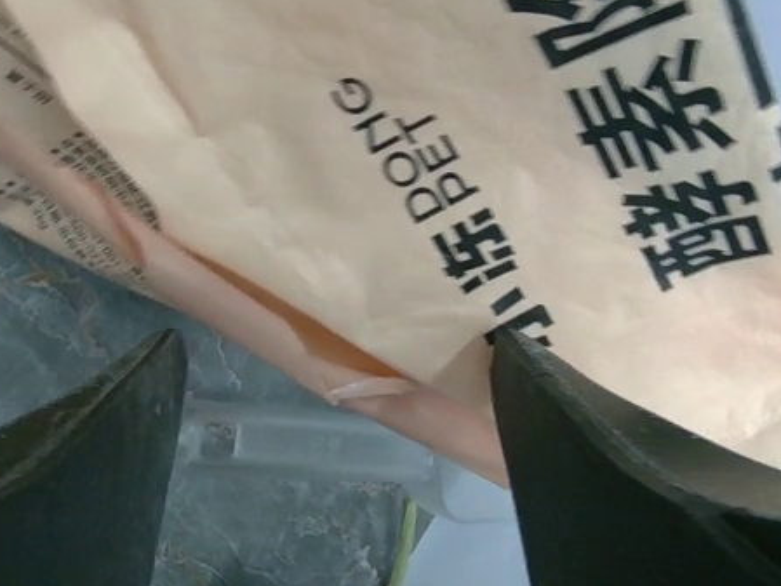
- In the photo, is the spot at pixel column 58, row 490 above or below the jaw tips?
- In the photo, the spot at pixel column 58, row 490 is below the jaw tips.
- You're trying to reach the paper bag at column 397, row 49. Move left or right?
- Right.
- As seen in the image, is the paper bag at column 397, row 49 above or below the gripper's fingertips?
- In the image, the paper bag at column 397, row 49 is above the gripper's fingertips.
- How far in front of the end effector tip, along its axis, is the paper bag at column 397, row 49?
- 17 millimeters more.
